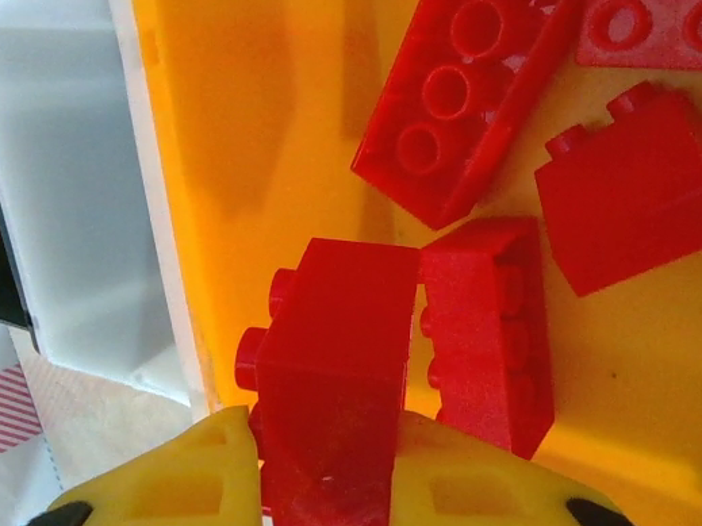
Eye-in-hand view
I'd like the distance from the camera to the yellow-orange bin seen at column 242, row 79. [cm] about 12.2 cm
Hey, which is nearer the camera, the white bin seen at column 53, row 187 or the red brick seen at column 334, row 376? the red brick
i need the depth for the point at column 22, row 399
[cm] about 58.2 cm
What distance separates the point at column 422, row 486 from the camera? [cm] about 6.9 cm
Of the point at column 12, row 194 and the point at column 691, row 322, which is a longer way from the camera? the point at column 12, row 194
